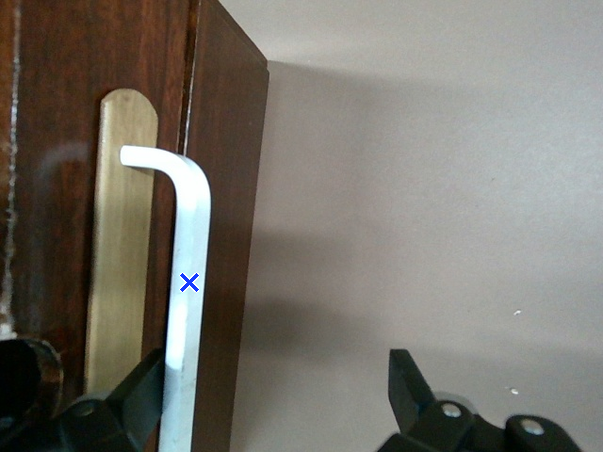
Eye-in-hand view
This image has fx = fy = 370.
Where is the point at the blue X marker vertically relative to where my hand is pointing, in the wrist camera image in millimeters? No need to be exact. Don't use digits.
Forty-four millimetres up

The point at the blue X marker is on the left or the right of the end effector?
Left

